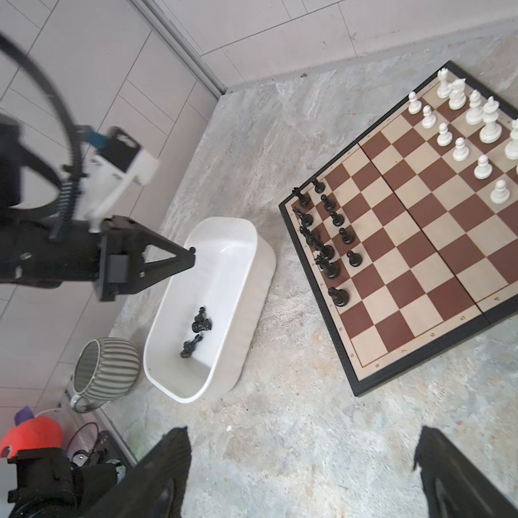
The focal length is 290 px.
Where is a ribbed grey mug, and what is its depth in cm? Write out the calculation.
Pixel: (108, 365)
Edge pixels: (74, 372), (135, 379)
Apparent size = sqrt((135 - 74)^2 + (379 - 372)^2) = 61 px
Actual size ≈ 11.0 cm
Distance = focal length * actual size / apparent size = 290 * 11.0 / 61 = 52.3 cm
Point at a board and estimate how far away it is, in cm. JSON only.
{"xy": [465, 257], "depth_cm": 29.3}
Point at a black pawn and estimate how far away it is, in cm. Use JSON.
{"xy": [338, 295], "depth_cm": 33.5}
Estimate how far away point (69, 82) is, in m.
0.560
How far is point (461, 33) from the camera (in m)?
0.412
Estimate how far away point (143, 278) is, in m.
0.303
